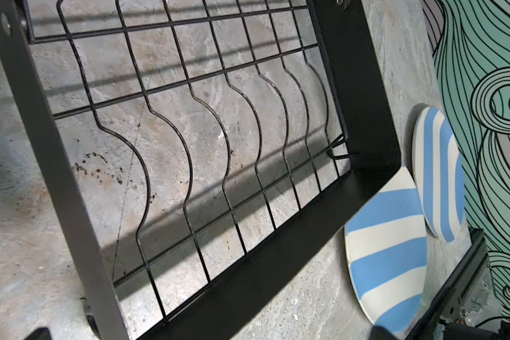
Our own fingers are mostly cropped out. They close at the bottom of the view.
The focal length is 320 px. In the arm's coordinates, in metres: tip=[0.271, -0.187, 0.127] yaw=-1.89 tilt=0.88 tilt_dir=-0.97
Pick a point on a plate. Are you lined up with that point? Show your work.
Plate: at (384, 234)
Where the gripper would land if it went straight down: (93, 280)
Error right in the picture ≈ 0.338 m
Error up in the picture ≈ 0.014 m
Picture right, in the arm's axes = (cos(yaw), sin(yaw)) = (cos(-1.89), sin(-1.89)) = (-0.314, -0.949)
Picture up, in the arm's axes = (-sin(yaw), cos(yaw)) = (0.949, -0.314)
Move = error right × picture right + error up × picture up = 0.338 × (-0.314, -0.949) + 0.014 × (0.949, -0.314) = (-0.093, -0.325) m
Goal = tip + move = (0.271, -0.187) + (-0.093, -0.325) = (0.178, -0.512) m
Length of the move = √((-0.093)² + (-0.325)²) = 0.338 m
Lined up (within 0.02 m)? 0.338 ≥ 0.02, so no
